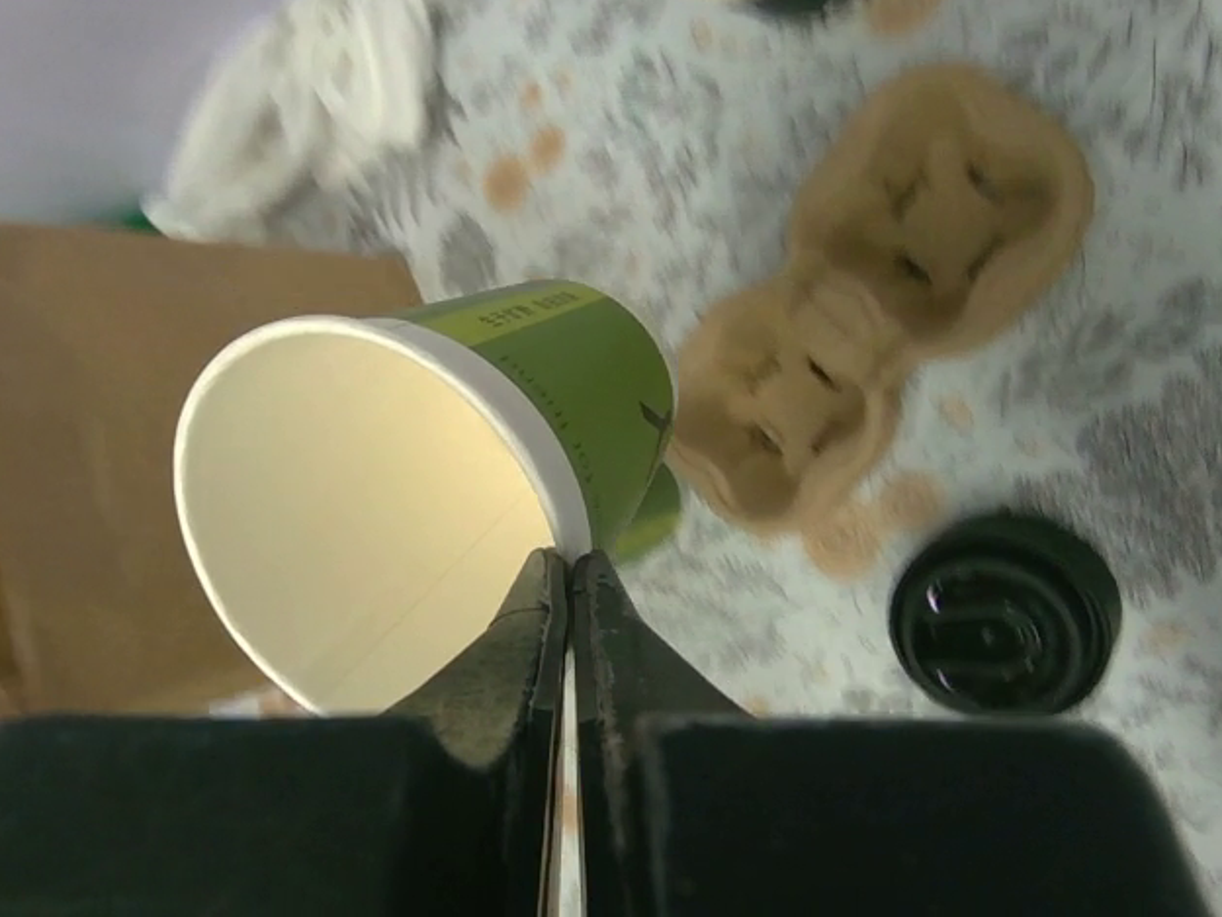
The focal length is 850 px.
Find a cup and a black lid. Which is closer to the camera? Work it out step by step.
Cup: pixel (421, 442), depth ≈ 20.5 cm
Black lid: pixel (1009, 595), depth ≈ 34.8 cm
Compare the depths: 20.5 < 34.8
Answer: cup
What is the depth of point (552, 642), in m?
0.098
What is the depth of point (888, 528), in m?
0.430
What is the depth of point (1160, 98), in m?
0.343
